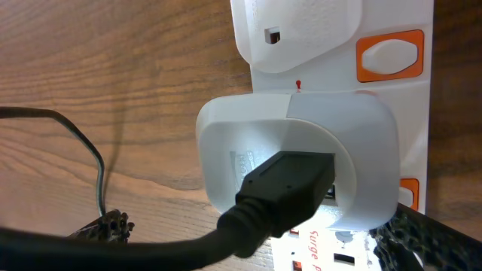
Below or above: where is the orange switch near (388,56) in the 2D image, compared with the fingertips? above
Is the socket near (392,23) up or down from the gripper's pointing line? up
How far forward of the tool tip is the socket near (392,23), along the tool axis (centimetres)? approximately 1.8 centimetres
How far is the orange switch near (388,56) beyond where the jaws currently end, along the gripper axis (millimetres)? approximately 16 millimetres
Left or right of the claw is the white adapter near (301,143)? right
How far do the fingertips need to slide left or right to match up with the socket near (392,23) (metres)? right by 0.051 metres
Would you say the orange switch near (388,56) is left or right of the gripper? right
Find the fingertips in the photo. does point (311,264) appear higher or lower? lower
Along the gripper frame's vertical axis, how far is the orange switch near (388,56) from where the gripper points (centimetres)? up by 6.1 centimetres
